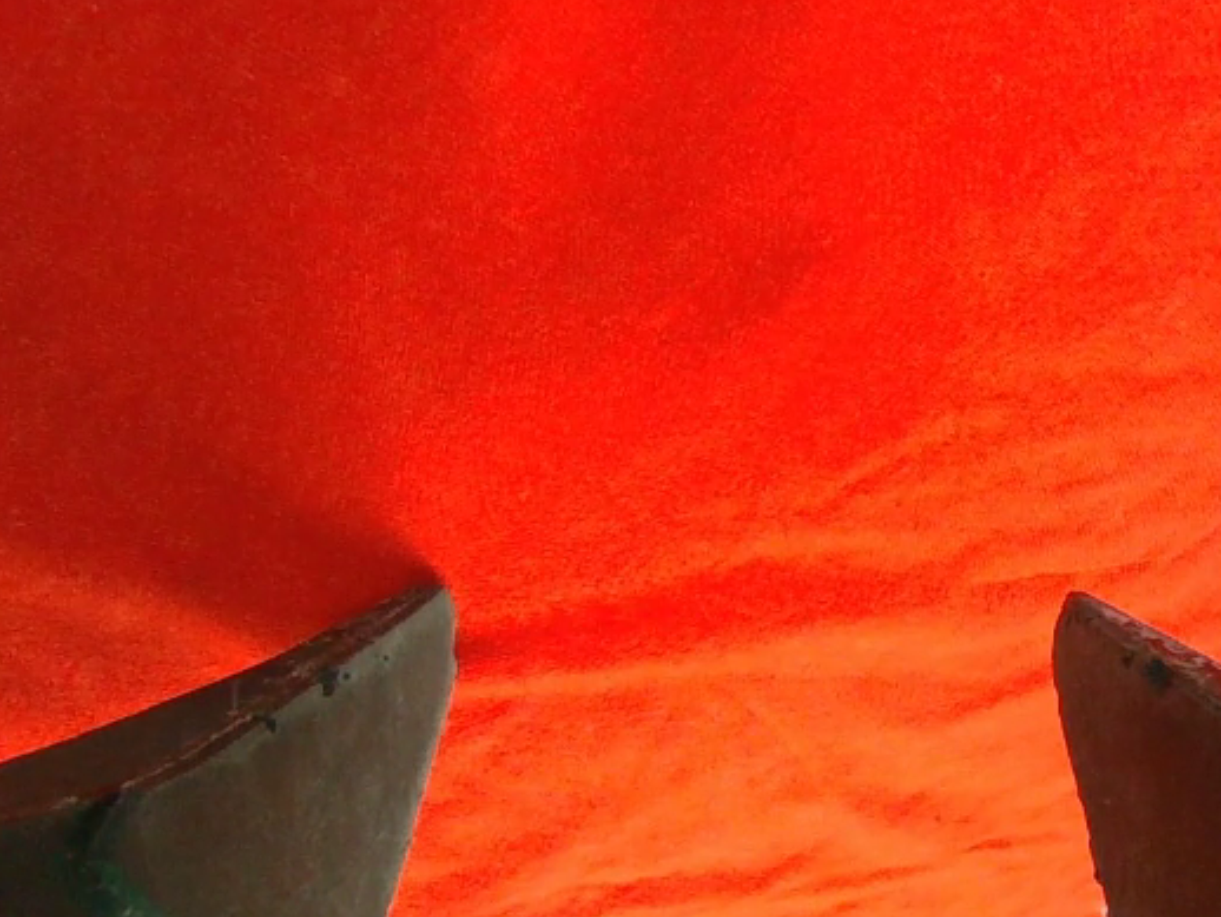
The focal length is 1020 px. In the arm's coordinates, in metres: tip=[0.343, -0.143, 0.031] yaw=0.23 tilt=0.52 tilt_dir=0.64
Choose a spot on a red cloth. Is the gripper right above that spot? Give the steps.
Red cloth: at (812, 281)
Where the gripper would land: (687, 530)
Error right in the image ≈ 0.021 m
Error up in the image ≈ 0.040 m
Image right, in the arm's axes = (cos(yaw), sin(yaw)) = (cos(0.23), sin(0.23)) = (0.974, 0.228)
Image up, in the arm's axes = (-sin(yaw), cos(yaw)) = (-0.228, 0.974)
Move = error right × image right + error up × image up = 0.021 × (0.974, 0.228) + 0.040 × (-0.228, 0.974) = (0.011, 0.044) m
Target = tip + move = (0.343, -0.143) + (0.011, 0.044) = (0.354, -0.099) m
Length of the move = √(0.011² + 0.044²) = 0.045 m
Lined up (within 0.02 m)? 0.045 ≥ 0.02, so no
